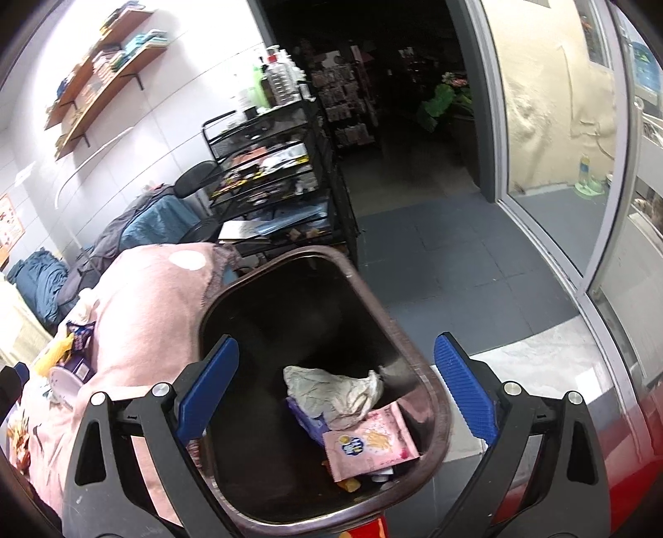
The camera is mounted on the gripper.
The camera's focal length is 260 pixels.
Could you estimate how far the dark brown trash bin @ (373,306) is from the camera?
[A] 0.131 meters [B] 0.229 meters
B

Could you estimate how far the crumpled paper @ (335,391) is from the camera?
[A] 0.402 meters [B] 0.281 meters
A

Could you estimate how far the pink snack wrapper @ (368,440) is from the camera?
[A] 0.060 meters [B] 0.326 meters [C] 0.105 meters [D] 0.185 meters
B

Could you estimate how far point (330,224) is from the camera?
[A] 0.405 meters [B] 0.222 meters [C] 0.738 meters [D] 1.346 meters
C

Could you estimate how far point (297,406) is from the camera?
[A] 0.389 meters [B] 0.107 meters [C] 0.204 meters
A

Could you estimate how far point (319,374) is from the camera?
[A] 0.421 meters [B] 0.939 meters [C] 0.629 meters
A

